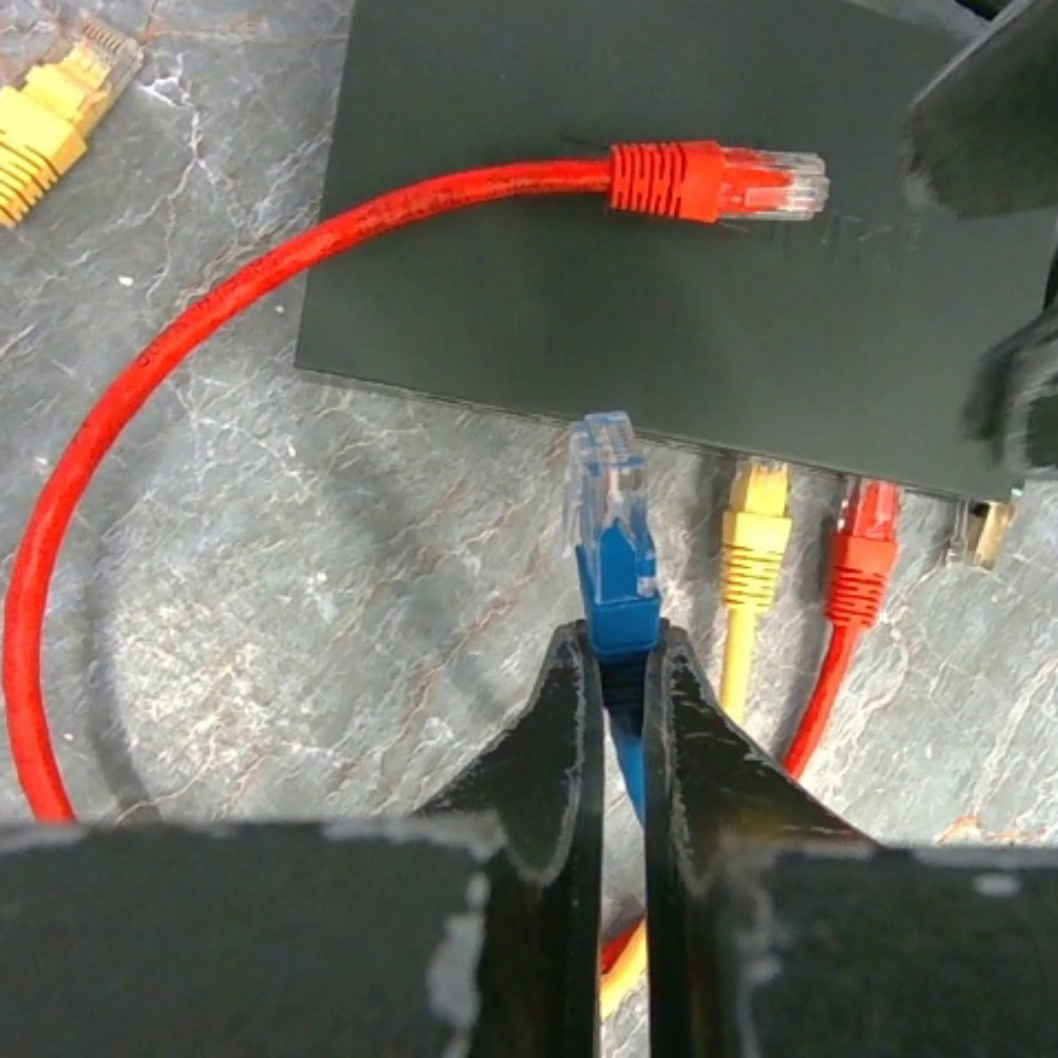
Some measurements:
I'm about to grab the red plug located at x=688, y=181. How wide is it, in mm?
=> 14 mm
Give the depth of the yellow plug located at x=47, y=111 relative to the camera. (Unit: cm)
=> 17.3 cm
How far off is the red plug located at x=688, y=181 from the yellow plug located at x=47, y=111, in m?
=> 0.118 m
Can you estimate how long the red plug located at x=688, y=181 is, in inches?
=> 1.7 in
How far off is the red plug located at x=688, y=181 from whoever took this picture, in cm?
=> 18.3 cm
